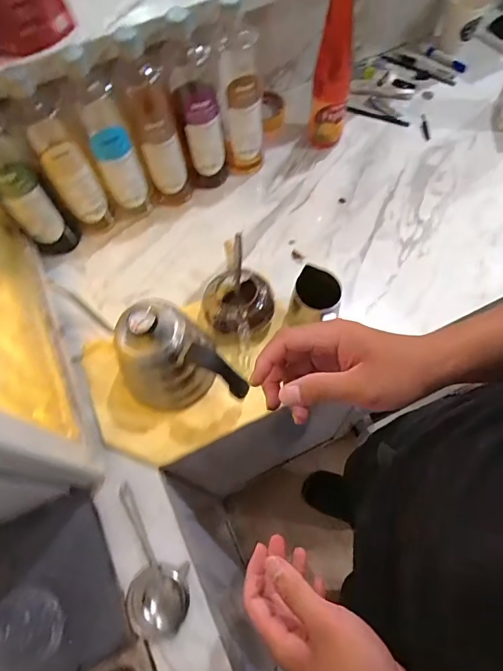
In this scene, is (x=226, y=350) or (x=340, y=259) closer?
(x=226, y=350)

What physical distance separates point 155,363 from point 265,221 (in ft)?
1.07

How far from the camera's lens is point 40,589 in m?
0.50

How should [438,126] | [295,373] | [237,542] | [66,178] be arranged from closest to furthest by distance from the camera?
[295,373] → [66,178] → [438,126] → [237,542]

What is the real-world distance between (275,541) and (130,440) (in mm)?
262

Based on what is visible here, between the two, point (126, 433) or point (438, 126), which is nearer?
point (126, 433)

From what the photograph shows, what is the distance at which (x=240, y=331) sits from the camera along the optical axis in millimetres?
589

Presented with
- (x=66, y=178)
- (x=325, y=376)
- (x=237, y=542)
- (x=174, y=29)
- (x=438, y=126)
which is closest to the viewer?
(x=325, y=376)

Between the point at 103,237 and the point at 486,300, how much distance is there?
61.1 centimetres

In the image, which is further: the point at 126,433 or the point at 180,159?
the point at 180,159

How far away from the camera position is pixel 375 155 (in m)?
0.74

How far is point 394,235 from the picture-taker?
682mm

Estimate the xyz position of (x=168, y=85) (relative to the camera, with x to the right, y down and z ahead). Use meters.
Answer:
(-0.114, -0.342, 0.586)

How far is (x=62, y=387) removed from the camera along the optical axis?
0.55 m

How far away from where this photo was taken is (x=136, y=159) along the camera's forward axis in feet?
2.10

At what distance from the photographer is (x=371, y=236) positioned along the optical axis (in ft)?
2.24

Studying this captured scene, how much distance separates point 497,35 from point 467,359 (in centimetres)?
84.4

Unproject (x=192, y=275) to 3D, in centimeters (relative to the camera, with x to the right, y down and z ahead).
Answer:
(-9.2, -9.4, 67.3)

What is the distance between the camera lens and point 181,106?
604mm

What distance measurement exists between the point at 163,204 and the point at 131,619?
606mm

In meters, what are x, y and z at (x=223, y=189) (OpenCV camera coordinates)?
(-0.048, -0.254, 0.747)

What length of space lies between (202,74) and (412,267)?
1.364 ft

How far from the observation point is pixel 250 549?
1.20m
